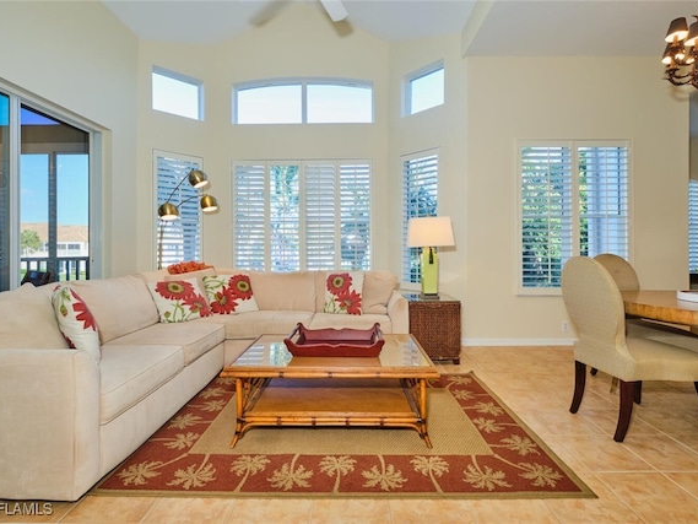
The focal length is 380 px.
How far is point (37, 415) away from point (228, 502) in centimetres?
85

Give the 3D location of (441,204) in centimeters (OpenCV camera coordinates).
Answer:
(110, -69, 448)

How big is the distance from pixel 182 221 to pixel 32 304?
10.3 ft

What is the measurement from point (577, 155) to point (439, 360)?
2.77 m

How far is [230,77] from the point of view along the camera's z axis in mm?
5158

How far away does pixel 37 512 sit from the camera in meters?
1.57

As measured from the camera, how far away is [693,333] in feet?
8.81

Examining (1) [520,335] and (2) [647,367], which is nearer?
(2) [647,367]

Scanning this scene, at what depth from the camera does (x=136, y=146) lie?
4673 mm

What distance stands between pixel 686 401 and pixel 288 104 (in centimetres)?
519

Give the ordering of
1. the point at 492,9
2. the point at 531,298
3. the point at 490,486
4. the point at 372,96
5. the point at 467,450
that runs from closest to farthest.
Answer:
1. the point at 490,486
2. the point at 467,450
3. the point at 492,9
4. the point at 531,298
5. the point at 372,96

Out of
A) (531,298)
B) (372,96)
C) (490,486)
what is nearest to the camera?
(490,486)

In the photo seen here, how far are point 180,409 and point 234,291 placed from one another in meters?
1.38

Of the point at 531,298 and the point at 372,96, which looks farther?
the point at 372,96

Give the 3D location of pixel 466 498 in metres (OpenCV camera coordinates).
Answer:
(0.51, 1.02, 1.61)

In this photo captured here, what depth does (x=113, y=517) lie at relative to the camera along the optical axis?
5.07ft

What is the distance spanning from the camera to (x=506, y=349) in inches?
161

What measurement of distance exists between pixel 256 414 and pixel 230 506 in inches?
18.5

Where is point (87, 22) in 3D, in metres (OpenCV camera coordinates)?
(-2.59, -2.37, 3.84)

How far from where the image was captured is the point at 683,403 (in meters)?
2.62

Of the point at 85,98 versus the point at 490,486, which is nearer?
the point at 490,486

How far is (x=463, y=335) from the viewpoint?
4270 mm

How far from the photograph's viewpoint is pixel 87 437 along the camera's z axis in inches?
63.5
